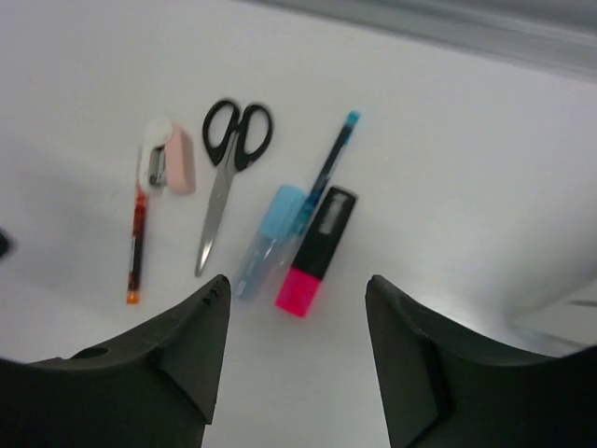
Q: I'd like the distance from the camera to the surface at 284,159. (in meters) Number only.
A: 0.312
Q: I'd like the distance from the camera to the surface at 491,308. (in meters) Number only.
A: 0.266
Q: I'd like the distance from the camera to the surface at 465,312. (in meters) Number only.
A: 0.268
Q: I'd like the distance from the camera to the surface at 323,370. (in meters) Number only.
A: 0.279
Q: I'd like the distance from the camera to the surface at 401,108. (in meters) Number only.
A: 0.301
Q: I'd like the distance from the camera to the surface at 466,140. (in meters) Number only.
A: 0.288
